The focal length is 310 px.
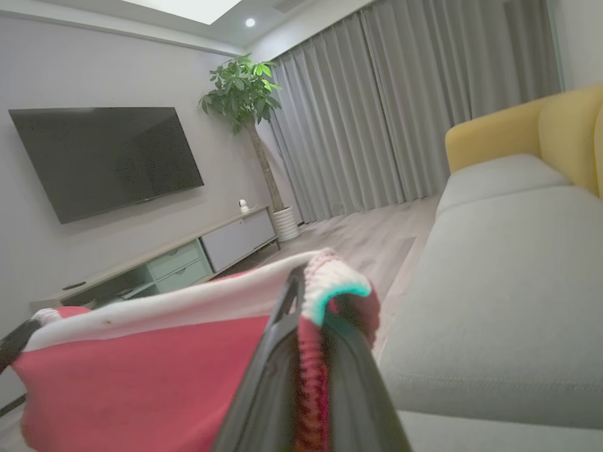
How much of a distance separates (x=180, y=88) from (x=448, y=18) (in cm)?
260.5

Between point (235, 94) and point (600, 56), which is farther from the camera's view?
point (235, 94)

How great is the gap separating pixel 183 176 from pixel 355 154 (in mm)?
1981

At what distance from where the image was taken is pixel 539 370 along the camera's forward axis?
41.6cm

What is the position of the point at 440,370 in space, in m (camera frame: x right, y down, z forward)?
(0.231, 0.242, 0.490)

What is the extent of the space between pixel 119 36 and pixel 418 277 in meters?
3.077

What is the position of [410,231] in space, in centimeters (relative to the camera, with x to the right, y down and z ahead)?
(85.3, 4.8, 240.2)

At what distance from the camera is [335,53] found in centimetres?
354.3

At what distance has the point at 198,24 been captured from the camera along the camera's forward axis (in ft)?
10.508

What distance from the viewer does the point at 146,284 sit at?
2.092 m

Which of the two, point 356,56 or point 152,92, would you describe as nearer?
point 152,92

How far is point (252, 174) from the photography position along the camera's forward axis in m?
3.637

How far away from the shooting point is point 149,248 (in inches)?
97.59

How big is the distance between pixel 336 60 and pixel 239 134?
135.2cm

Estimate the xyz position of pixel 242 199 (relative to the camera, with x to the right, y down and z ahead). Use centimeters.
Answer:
(-64.0, -28.4, 340.7)

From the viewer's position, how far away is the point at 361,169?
3.764 m

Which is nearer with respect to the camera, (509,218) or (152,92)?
(509,218)

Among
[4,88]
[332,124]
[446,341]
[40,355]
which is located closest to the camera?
[40,355]

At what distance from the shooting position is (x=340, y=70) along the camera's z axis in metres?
3.566

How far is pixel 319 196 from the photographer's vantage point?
413.8 cm

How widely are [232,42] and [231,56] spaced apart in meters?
0.152

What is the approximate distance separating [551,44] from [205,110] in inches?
126.77

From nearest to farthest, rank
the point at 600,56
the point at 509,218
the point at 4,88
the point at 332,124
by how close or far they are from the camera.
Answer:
the point at 509,218 < the point at 600,56 < the point at 4,88 < the point at 332,124
